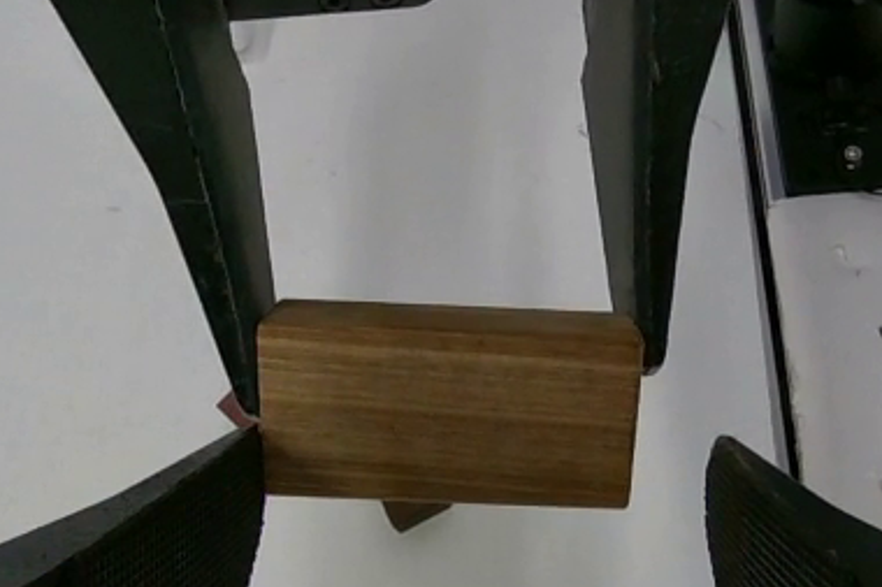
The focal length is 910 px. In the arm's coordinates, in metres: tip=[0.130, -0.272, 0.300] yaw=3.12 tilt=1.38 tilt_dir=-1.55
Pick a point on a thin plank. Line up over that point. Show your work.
Thin plank: pixel (393, 402)
Where the gripper would land: (480, 452)
Error right in the image ~ -0.011 m
Error up in the image ~ 0.005 m
Image right, in the arm's axes = (cos(yaw), sin(yaw)) = (cos(3.12), sin(3.12)) = (-1.000, 0.022)
Image up, in the arm's axes = (-sin(yaw), cos(yaw)) = (-0.022, -1.000)
Move = error right * image right + error up * image up = -0.011 * (-1.000, 0.022) + 0.005 * (-0.022, -1.000) = (0.011, -0.005) m
Target = tip + move = (0.130, -0.272) + (0.011, -0.005) = (0.141, -0.277) m
Length of the move = sqrt(0.011**2 + (-0.005)**2) = 0.012 m
Already lined up (within 0.02 m)? 0.012 < 0.02, so yes
